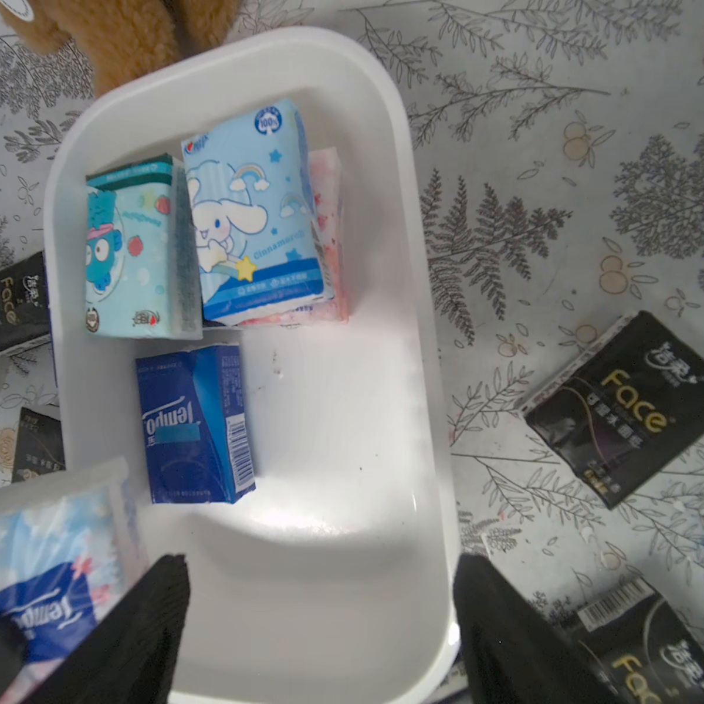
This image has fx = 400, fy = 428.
[request] Compared to the black packet @ <637, 397>, does the white shallow plastic storage box @ <320, 617> lie to the left or the right in this wrist-camera image?
[reply] left
[request] Compared with the black packet @ <637, 397>, is the pink packet @ <324, 165> on the right or the left in the picture?
[reply] left
[request] vertically in the picture, does the white shallow plastic storage box @ <320, 617> go down or up to reach the black packet @ <637, 397>?
[reply] up
[request] On screen, must the black packet @ <637, 397> move down or up to reach the pink packet @ <324, 165>?
[reply] up
